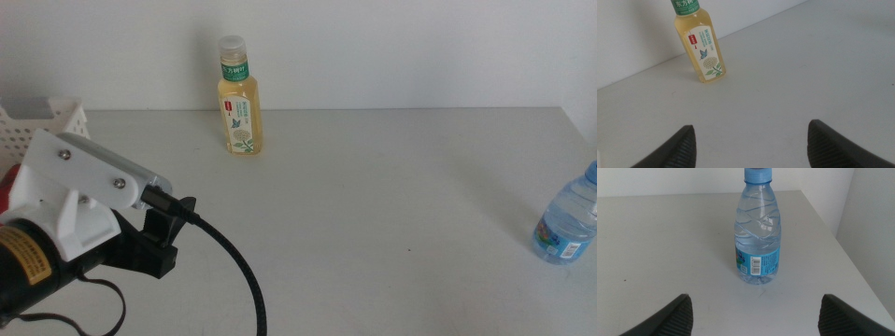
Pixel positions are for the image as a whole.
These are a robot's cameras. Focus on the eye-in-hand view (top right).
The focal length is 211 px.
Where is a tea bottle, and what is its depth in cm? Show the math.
Location: (701, 44)
Opposite edges: (682, 43), (715, 33)
Apparent size = √((715 - 682)² + (43 - 33)²) = 34 px
Physical size ≈ 6.1 cm
Distance from the camera = focal length · physical size / apparent size = 211 · 6.1 / 34 = 37.9 cm
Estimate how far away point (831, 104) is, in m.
0.360
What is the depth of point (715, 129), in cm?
36.1
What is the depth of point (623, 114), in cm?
42.3
